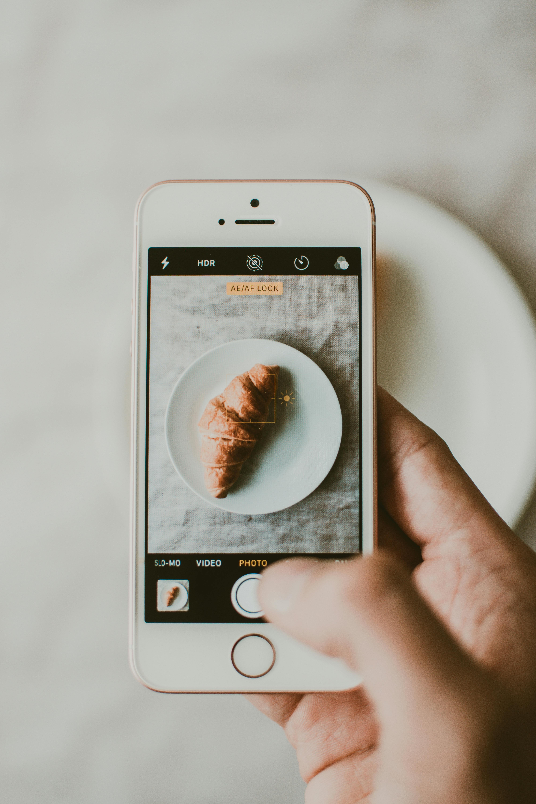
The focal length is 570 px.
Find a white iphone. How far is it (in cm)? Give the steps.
Location: (247, 422)
Opposite edges: (223, 691), (267, 181)
Size in the image = √((267 - 223)² + (691 - 181)²) = 512 px
True size ≈ 12.4 cm
Depth = focal length × true size / size in the image = 570 × 12.4 / 512 = 13.8 cm
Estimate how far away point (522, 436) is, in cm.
16.2
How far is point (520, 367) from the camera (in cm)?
16.4
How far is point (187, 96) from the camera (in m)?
0.19
